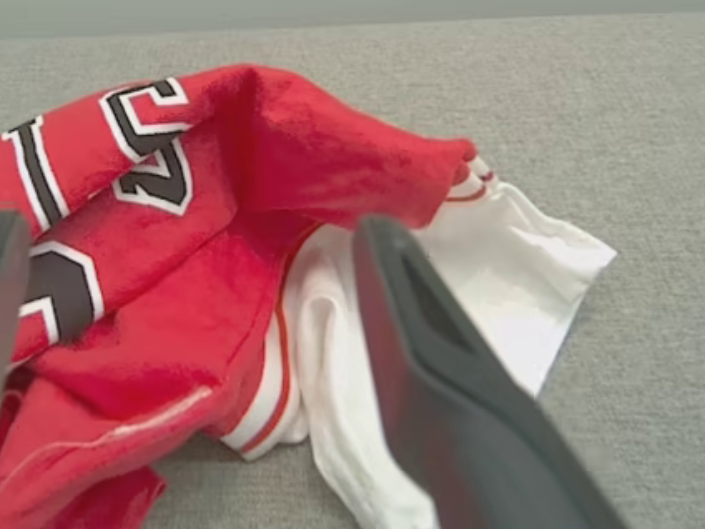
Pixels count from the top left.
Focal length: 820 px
Which of point (x=561, y=55) and point (x=466, y=192) is the camera farther from? Reply in plain English. In this photo, of point (x=561, y=55) and point (x=466, y=192), the more distant one is point (x=561, y=55).
Determine whether point (x=371, y=488) is positioned farther from the camera than point (x=689, y=453). Nope
Tell me the distance from the viewpoint to point (x=557, y=296). [centimetres] Roughly is fine. Reply in plain English. In camera coordinates, point (x=557, y=296) has a depth of 27 centimeters.
Out of point (x=341, y=489) and point (x=592, y=34), which is closer in? Reply in plain English. In the comparison between point (x=341, y=489) and point (x=592, y=34), the closer to the camera is point (x=341, y=489).
How far is point (x=561, y=55) from point (x=341, y=489)? [centimetres] Roughly is fine. Reply in plain English. Point (x=341, y=489) lies at a distance from point (x=561, y=55) of about 27 centimeters.
